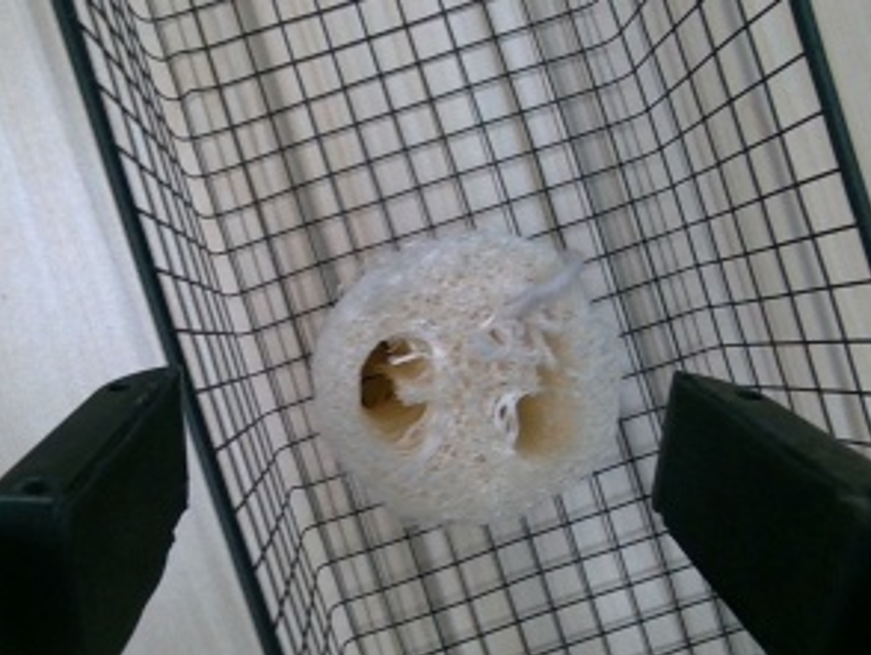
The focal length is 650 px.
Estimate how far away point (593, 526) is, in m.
0.213
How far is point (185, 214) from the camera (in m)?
0.209
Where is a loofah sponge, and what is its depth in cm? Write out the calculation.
Pixel: (466, 366)
Endpoints: (315, 379), (617, 379)
Apparent span = 617 - 315 = 302 px
Real span: about 6.0 cm
Depth = focal length * real span / apparent span = 650 * 6.0 / 302 = 12.9 cm
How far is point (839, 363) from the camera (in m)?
0.212
